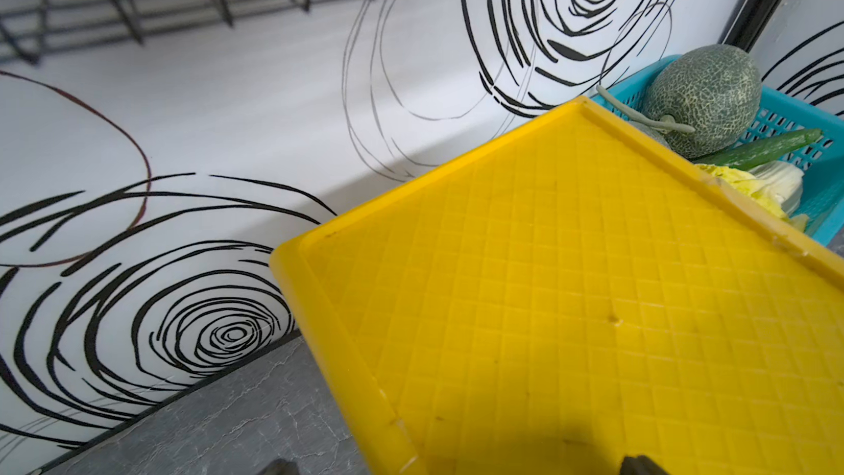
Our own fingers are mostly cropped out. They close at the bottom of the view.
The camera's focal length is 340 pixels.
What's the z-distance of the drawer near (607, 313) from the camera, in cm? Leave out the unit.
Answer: 13
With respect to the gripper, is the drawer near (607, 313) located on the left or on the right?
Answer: right
